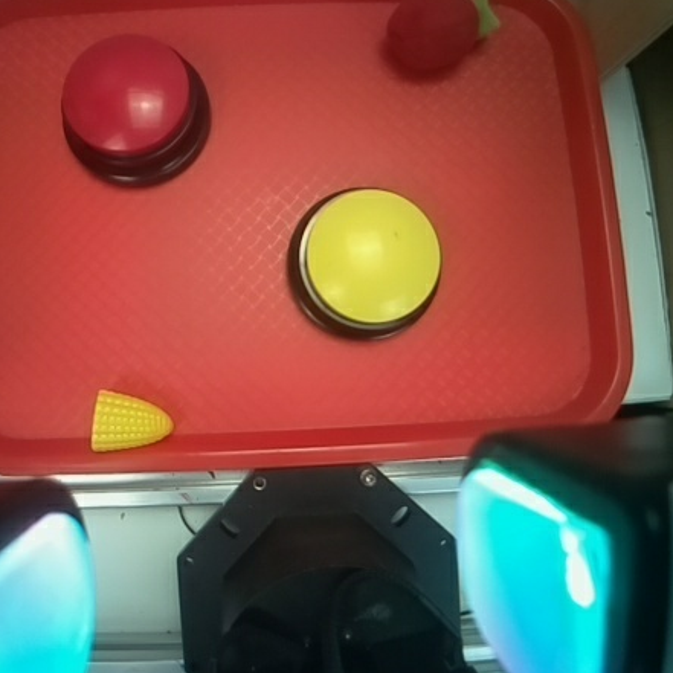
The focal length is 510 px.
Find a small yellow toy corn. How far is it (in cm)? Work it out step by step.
Position in the image: (128, 421)
Endpoints: (94, 420), (171, 431)
Span in pixels = sqrt((171 - 94)^2 + (431 - 420)^2) = 78 px
Physical span ≈ 4.2 cm
Distance from the camera = focal length * physical span / span in pixels = 510 * 4.2 / 78 = 27.5 cm
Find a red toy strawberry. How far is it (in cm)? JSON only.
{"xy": [434, 29], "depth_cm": 28.8}
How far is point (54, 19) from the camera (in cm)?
30.9
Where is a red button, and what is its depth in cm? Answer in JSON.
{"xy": [130, 95], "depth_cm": 27.1}
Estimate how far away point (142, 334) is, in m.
0.297
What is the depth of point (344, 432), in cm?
29.3
